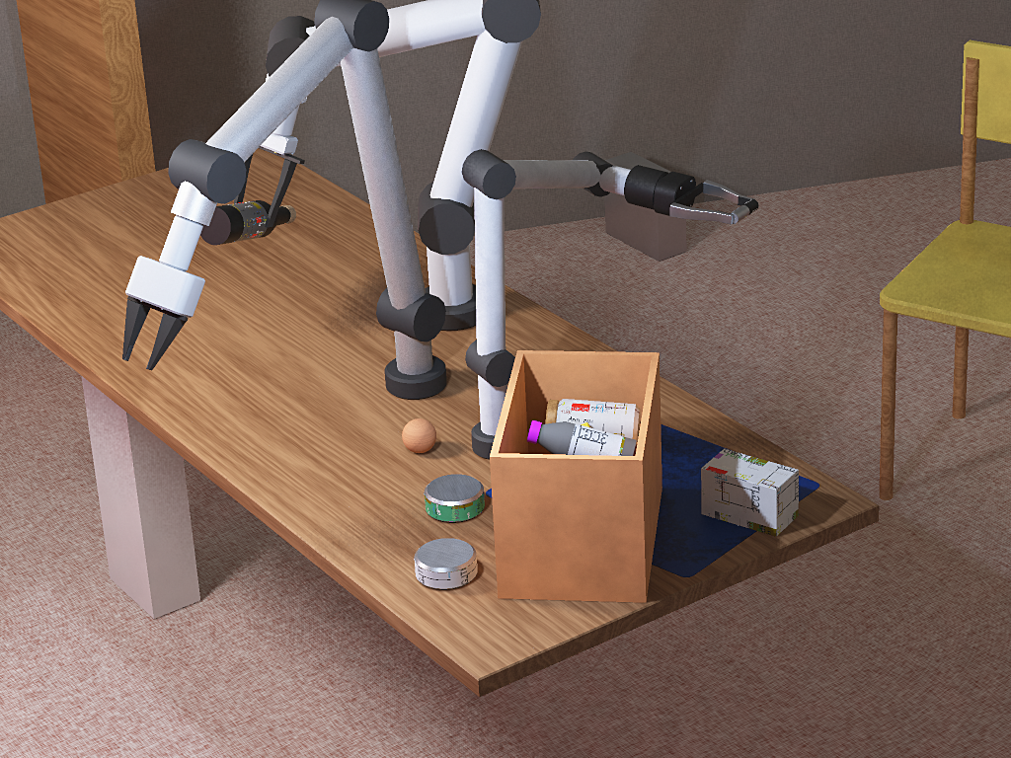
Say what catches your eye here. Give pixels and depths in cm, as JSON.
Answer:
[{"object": "box", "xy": [749, 492], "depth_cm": 356.6}, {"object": "can", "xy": [454, 498], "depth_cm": 363.9}]

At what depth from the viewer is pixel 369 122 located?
373.5 cm

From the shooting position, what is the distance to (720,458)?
3.620m

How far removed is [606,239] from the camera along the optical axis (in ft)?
21.033

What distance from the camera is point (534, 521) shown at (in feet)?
11.171

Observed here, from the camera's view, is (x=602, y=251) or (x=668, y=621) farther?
(x=602, y=251)

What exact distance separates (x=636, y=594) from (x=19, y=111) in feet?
10.019

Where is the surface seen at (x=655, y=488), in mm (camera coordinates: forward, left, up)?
(3568, -207, -151)

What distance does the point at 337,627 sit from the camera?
4.934 metres

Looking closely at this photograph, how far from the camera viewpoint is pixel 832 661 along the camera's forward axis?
4753 mm

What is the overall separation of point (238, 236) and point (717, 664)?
1316 mm

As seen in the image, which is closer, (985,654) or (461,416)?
(461,416)

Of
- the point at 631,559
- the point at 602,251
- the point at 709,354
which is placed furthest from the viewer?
the point at 602,251

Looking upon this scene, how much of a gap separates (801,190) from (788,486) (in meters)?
3.131

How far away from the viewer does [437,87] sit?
246.52 inches

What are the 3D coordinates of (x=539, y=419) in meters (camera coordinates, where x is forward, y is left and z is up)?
(3.665, -0.048, -0.058)

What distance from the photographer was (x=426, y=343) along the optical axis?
155.88 inches

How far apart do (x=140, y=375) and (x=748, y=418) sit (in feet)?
6.074
